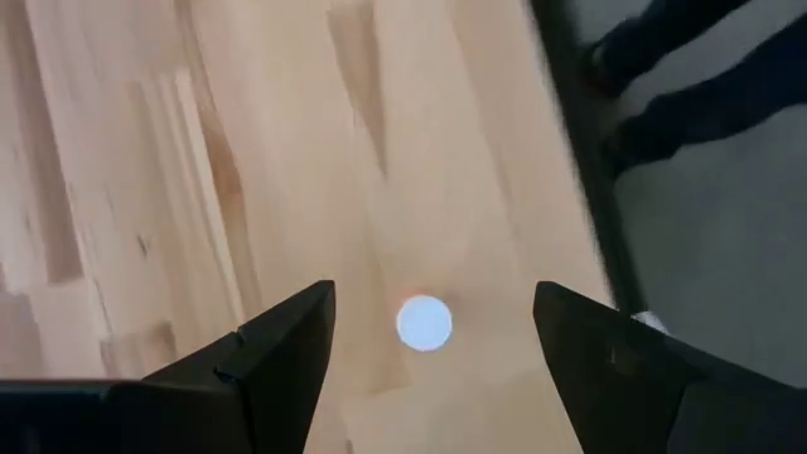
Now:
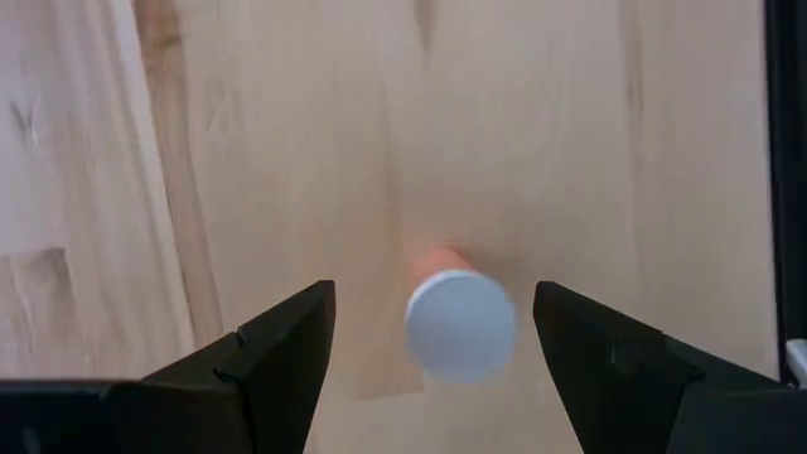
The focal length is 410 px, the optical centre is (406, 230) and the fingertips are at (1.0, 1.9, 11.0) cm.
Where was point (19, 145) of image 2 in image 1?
[142, 261]
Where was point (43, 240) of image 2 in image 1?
[156, 317]
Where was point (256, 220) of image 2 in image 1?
[294, 286]
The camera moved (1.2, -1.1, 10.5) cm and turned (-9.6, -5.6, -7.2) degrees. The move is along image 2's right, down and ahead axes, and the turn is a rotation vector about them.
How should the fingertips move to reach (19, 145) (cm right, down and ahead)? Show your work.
In image 1: (142, 261)
Lens distortion: small
Corrected for the turn = (142, 261) rotated by (9.6, 5.6, 7.2) degrees = (196, 163)
Shift in x = 196 - 19 = 177 px
Pixels from centre = 196 - 406 = -210 px
Depth = (focal length · move right - pixels from centre · move ahead) / shift = (410 · 1.2 - (-210) · 10.5) / 177 = (492 - (-2205)) / 177 = 2697 / 177 = 15.2 cm
Right of the camera ≈ -14.5 cm
Down from the camera ≈ -3.2 cm
Offset = (right, down, depth) - fingertips = (-14.5, -3.2, 15.2) - (1.0, 1.9, 11.0) = (-15.5, -5.1, 4.2) cm
If I closed now, would that point be between the fingertips? no
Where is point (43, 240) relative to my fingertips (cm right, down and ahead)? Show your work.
In image 1: (156, 317)
Lens distortion: small
Corrected for the turn = (156, 317) rotated by (9.6, 5.6, 7.2) degrees = (207, 217)
Shift in x = 207 - 43 = 164 px
Pixels from centre = 207 - 406 = -199 px
Depth = (focal length · move right - pixels from centre · move ahead) / shift = (410 · 1.2 - (-199) · 10.5) / 164 = (492 - (-2089.5)) / 164 = 2581.5 / 164 = 15.7 cm
Right of the camera ≈ -14.1 cm
Down from the camera ≈ 0.4 cm
Offset = (right, down, depth) - fingertips = (-14.1, 0.4, 15.7) - (1.0, 1.9, 11.0) = (-15.1, -1.5, 4.7) cm
If I closed now, would that point be between the fingertips? no
